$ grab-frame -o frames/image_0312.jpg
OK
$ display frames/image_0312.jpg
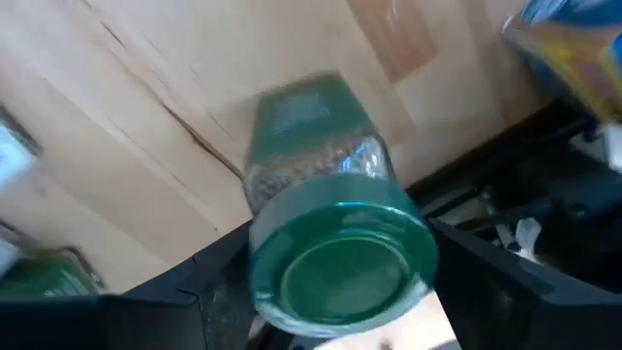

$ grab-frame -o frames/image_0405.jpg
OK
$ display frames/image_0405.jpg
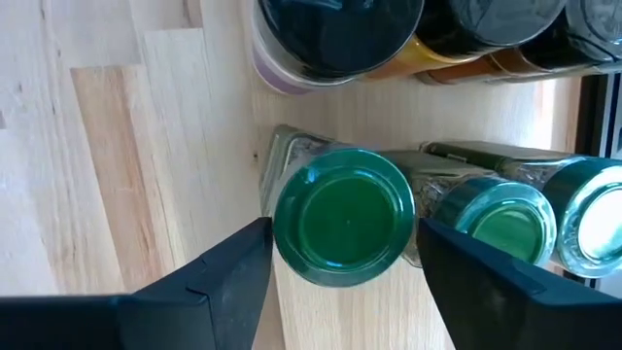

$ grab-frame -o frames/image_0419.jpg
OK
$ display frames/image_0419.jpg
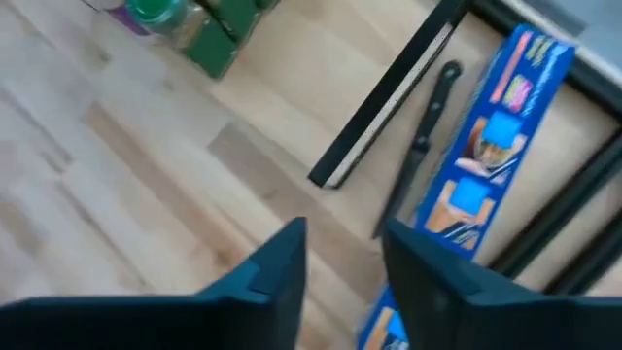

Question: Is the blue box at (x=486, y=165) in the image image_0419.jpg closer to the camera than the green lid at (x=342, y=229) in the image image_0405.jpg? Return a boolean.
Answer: false

